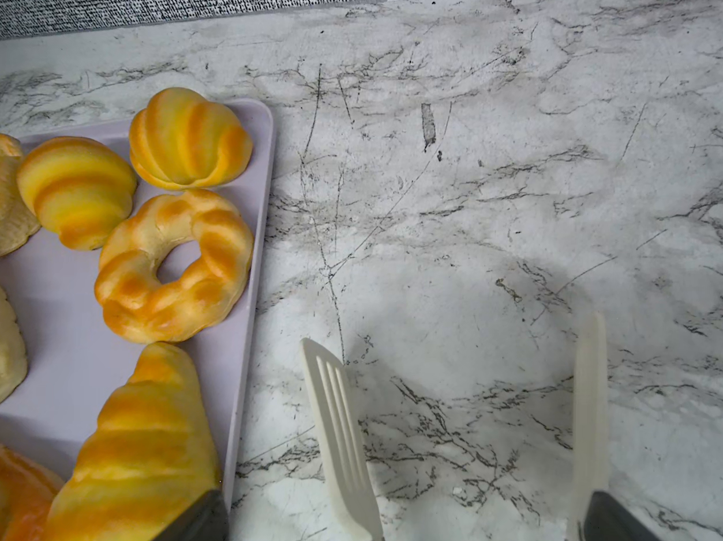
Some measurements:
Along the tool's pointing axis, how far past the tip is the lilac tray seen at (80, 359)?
Close to 14.9 cm.

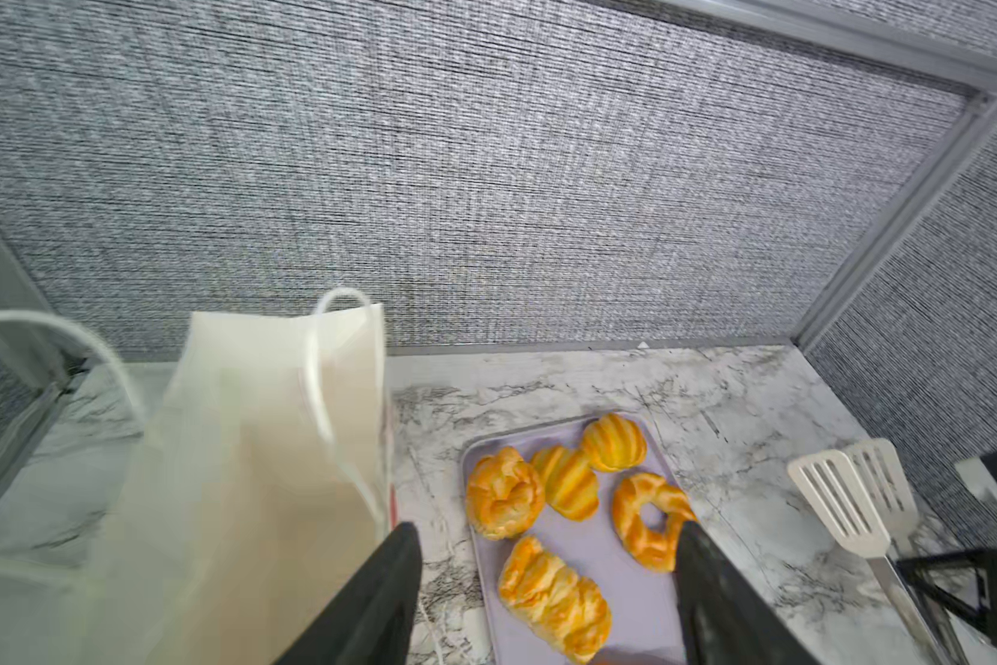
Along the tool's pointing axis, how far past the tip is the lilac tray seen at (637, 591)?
Close to 19.1 cm.

